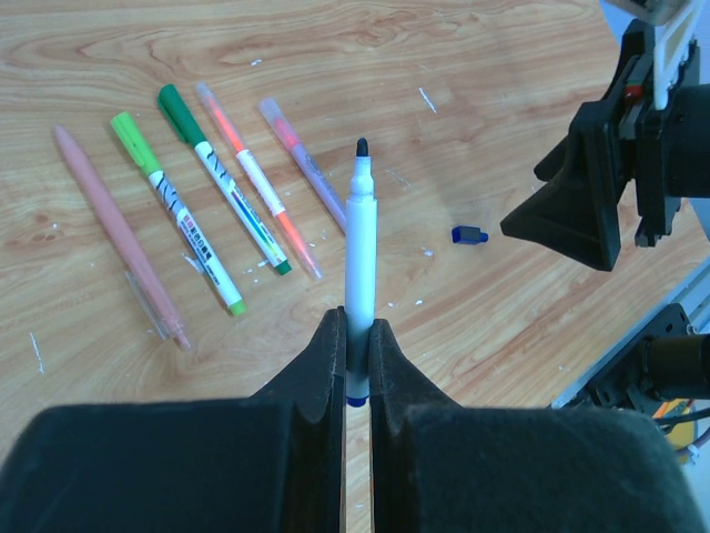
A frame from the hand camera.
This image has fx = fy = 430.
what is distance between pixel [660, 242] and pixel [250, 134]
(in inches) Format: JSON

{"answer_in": 19.9}

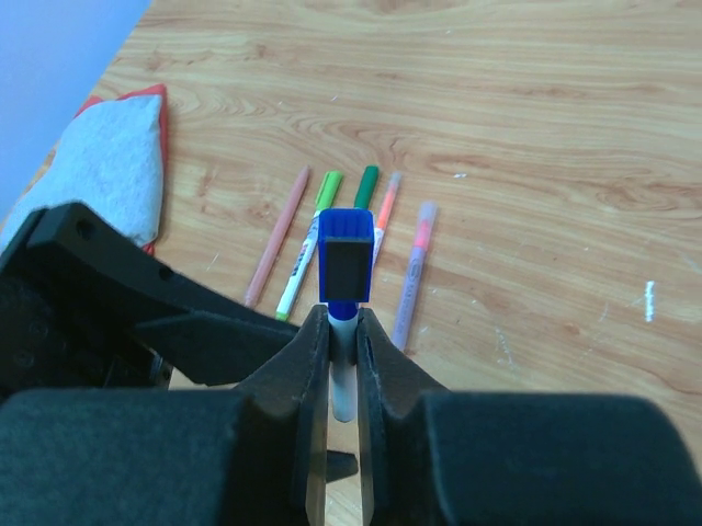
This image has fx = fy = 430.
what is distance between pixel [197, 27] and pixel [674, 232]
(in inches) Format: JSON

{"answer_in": 23.6}

